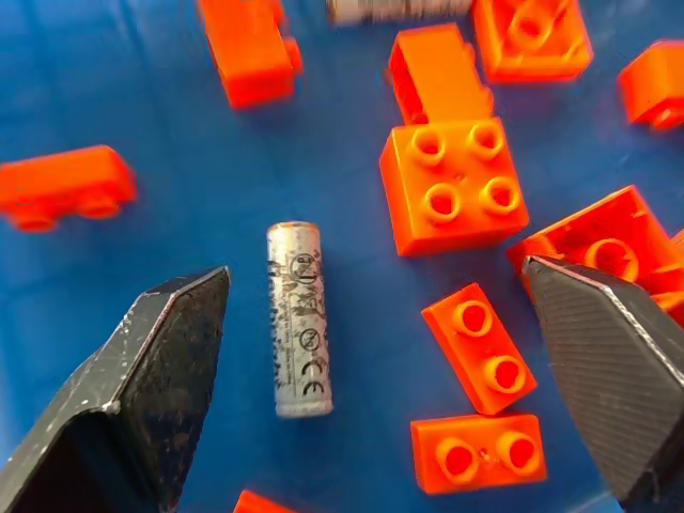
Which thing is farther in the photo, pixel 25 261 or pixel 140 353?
pixel 25 261

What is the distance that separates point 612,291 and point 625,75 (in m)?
0.105

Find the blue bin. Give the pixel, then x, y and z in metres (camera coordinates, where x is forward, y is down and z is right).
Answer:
(128, 86), at (0.126, -0.052, -0.065)

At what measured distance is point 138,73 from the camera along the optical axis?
0.128 meters

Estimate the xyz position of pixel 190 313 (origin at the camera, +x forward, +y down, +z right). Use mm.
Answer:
(77, 10, -28)

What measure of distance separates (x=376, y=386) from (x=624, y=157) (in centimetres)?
10.5

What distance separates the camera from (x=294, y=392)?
9.7cm

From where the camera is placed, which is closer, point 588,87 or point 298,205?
point 298,205

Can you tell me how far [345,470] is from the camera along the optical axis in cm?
10.4

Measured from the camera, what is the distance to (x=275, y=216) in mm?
117

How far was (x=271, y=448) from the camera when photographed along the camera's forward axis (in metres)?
0.103

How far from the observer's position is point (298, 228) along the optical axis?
0.111 m

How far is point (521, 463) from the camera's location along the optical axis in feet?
0.324

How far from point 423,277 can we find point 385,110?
0.176 ft

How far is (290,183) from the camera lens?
0.395ft

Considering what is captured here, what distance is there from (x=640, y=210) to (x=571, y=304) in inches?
1.75

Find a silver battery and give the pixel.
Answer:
(298, 317)

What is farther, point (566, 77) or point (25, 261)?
point (566, 77)

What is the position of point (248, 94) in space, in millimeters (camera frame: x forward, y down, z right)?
(124, -48, -28)
